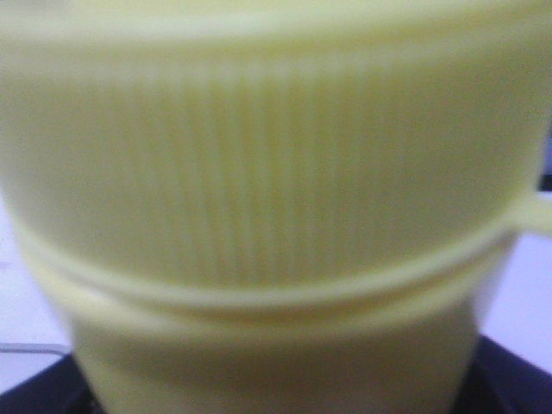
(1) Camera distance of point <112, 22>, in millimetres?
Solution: 173 millimetres
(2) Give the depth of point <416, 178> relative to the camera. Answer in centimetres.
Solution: 17.4 centimetres
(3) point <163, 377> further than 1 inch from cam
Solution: yep
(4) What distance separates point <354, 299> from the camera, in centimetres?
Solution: 10.9 centimetres
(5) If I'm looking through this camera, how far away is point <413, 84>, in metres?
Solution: 0.167 metres
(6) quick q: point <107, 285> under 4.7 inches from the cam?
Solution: nope
